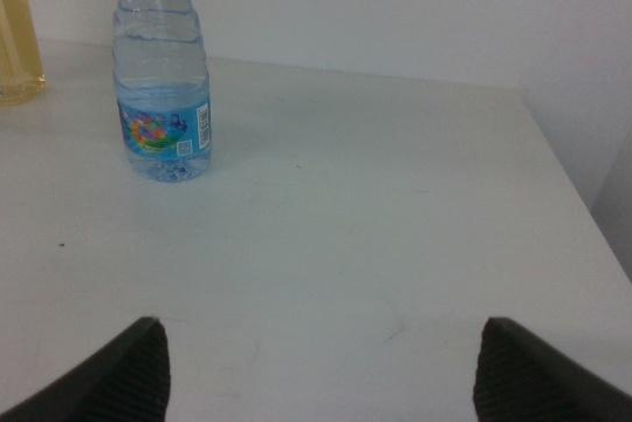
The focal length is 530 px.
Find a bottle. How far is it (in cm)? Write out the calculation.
Pixel: (162, 77)
Edge pixels: (116, 92), (208, 87)
Apparent size = sqrt((208 - 116)**2 + (92 - 87)**2) = 92 px
True size ~ 6.3 cm
Depth = focal length * true size / apparent size = 530 * 6.3 / 92 = 36.3 cm
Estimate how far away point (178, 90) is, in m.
0.365
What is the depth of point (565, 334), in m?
0.313
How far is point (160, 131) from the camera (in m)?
0.374
